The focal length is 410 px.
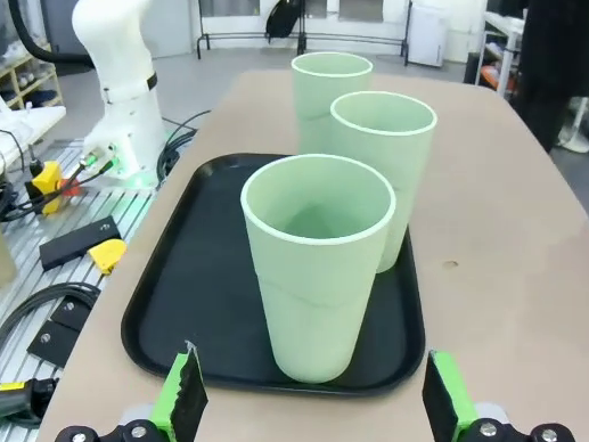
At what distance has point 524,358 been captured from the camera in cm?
31.5

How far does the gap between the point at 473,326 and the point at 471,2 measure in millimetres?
4040

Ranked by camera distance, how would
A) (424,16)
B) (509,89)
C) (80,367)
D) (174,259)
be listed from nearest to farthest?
(80,367)
(174,259)
(509,89)
(424,16)

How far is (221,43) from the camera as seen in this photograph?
395.0cm

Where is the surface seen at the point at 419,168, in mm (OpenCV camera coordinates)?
(100, -43, 321)

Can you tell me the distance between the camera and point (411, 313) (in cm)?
34.6

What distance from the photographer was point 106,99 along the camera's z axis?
71.9cm

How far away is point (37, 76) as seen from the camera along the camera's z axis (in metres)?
2.759

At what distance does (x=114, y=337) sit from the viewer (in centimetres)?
33.9

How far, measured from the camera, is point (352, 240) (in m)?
0.199

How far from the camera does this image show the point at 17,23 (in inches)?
24.35

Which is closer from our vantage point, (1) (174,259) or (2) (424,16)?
(1) (174,259)

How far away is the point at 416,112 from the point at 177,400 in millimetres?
310

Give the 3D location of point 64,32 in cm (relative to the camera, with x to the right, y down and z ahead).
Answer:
(-265.2, -221.5, 392.2)

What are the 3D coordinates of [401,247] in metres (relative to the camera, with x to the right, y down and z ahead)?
(0.111, 0.027, 0.418)

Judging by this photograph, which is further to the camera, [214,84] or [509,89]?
[214,84]

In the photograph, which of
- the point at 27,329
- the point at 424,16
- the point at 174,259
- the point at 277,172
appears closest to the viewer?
the point at 277,172

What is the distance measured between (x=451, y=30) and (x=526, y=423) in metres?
4.115

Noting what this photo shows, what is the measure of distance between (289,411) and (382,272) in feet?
0.551

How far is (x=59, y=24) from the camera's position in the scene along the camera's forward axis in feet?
12.621

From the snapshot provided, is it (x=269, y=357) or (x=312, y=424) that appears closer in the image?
(x=312, y=424)

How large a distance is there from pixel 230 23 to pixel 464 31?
7.571ft

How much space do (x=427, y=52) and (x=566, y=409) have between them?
3952 millimetres
